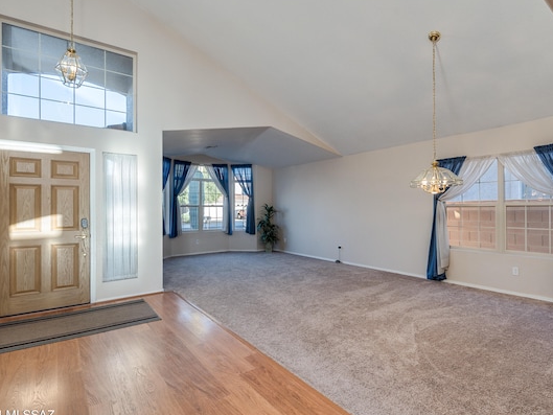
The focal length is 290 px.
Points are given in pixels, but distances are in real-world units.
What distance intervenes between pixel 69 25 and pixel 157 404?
474 centimetres

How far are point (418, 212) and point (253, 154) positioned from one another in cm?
447

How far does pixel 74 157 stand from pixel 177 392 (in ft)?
11.3

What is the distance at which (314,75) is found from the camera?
465cm

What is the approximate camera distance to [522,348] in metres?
2.58

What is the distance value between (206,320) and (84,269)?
196cm

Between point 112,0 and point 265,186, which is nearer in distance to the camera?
point 112,0

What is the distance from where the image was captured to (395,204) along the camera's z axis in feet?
19.2

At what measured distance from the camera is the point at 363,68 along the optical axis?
4.12 m

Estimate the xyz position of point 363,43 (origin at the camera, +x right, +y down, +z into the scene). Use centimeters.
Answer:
(113, -211, 373)

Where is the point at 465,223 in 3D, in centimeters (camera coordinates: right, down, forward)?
(332, 27, 488)

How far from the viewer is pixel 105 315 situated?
149 inches

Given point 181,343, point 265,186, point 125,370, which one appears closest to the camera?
point 125,370

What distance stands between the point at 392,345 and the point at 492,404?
37.4 inches

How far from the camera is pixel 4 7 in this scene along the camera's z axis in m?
3.85

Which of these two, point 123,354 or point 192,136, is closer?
point 123,354

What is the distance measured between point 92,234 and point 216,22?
3492 mm

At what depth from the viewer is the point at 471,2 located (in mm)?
2819

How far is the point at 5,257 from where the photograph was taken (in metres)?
3.78

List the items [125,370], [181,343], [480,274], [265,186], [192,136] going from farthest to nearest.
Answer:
[265,186]
[192,136]
[480,274]
[181,343]
[125,370]

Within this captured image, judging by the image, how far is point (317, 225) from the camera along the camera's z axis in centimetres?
788

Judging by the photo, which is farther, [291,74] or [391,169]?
[391,169]

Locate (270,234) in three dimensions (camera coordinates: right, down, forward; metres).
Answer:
(-0.16, 0.84, 9.12)
